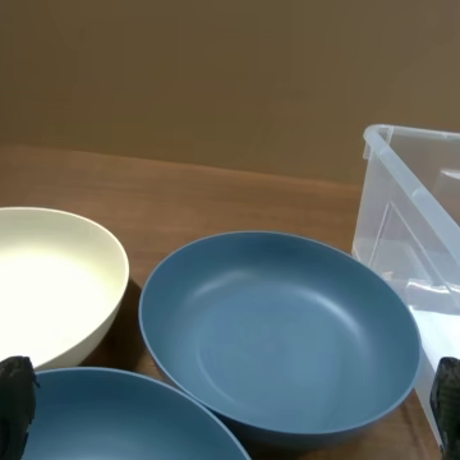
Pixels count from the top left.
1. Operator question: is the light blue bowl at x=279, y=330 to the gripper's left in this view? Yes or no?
No
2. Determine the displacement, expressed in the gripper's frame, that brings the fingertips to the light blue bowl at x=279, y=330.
Right 3.5cm, down 15.2cm, forward 20.1cm
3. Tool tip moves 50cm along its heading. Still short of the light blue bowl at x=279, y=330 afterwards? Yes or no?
No
